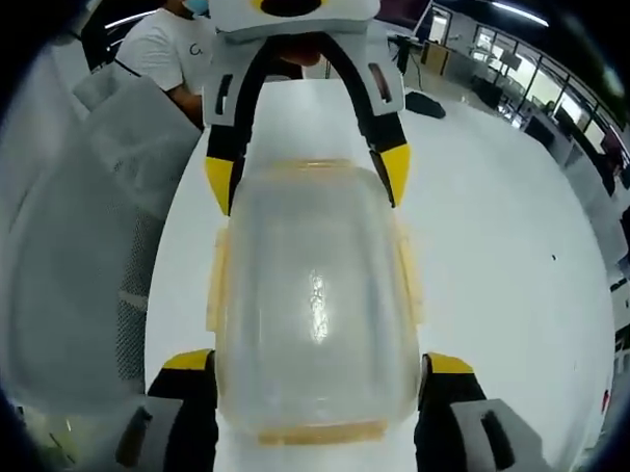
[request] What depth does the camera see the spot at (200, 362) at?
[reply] The spot at (200, 362) sits about 80 mm away.
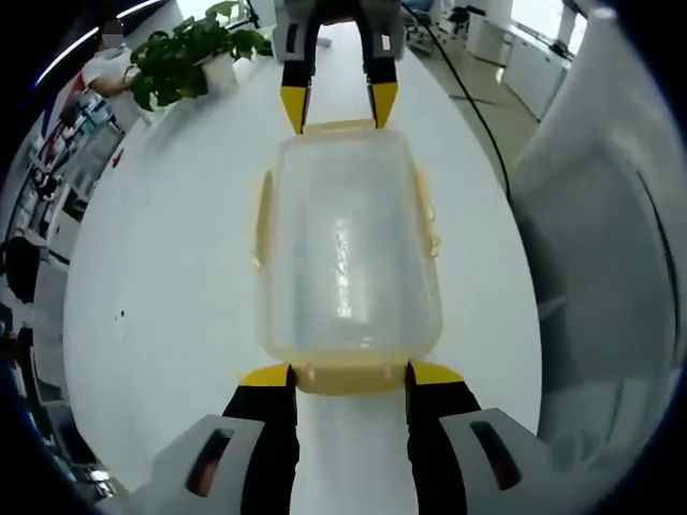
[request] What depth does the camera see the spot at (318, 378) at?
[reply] The spot at (318, 378) sits about 106 mm away.
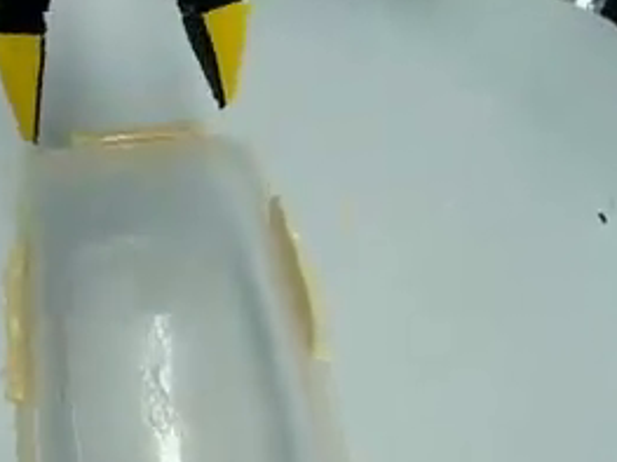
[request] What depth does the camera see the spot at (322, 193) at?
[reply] The spot at (322, 193) sits about 322 mm away.
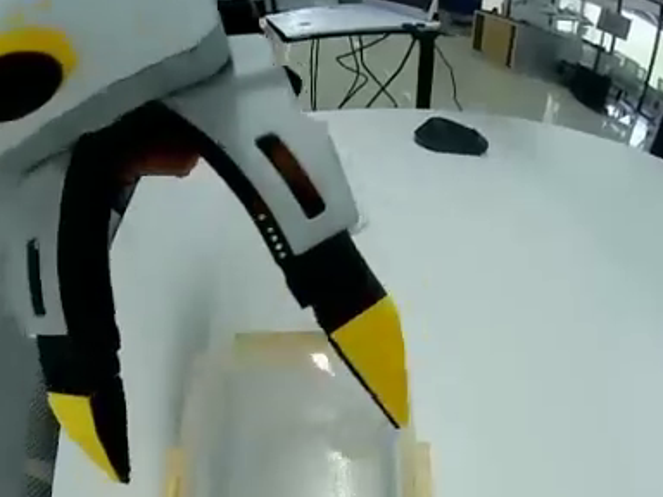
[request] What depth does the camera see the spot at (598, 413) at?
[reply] The spot at (598, 413) sits about 207 mm away.
